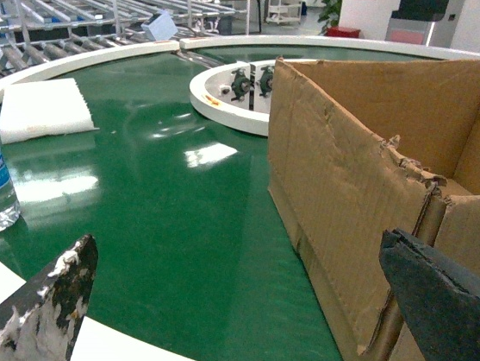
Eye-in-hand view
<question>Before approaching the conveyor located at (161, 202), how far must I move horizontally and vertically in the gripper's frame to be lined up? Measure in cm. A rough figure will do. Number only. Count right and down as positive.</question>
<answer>[-8, 23]</answer>
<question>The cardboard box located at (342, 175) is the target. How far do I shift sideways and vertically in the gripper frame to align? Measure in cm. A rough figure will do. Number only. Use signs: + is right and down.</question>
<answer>[9, 7]</answer>
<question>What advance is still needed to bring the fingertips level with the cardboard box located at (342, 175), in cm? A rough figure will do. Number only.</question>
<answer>15</answer>
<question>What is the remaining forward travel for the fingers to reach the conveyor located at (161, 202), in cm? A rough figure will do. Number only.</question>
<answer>34</answer>
